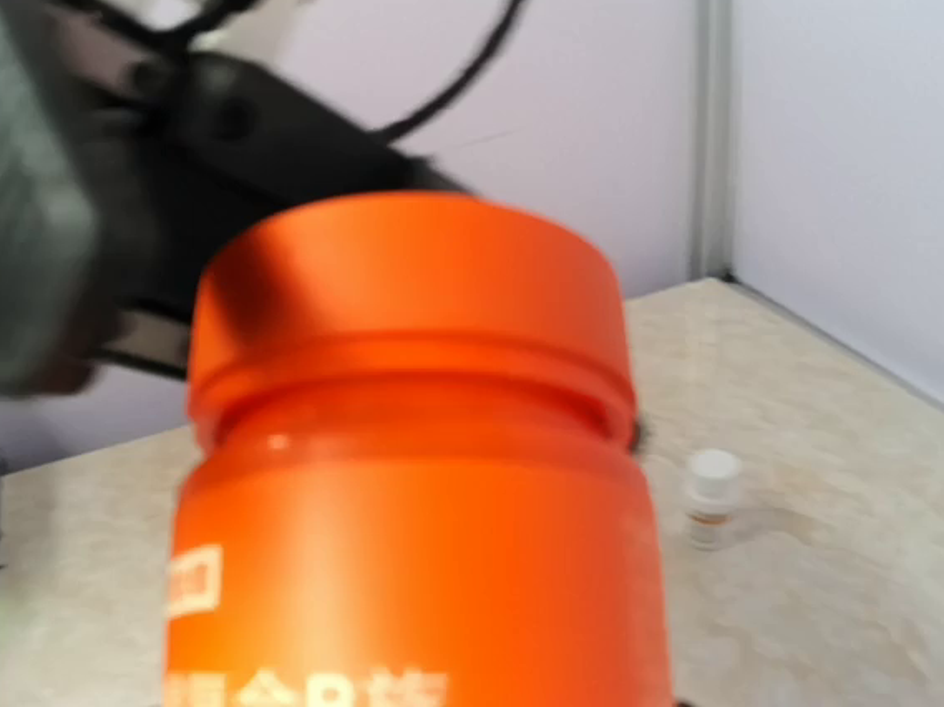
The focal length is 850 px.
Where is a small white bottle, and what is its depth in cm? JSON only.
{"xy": [714, 470], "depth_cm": 48.9}
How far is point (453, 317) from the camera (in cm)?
7.1
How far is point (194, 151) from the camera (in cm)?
14.2
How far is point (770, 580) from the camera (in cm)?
47.6
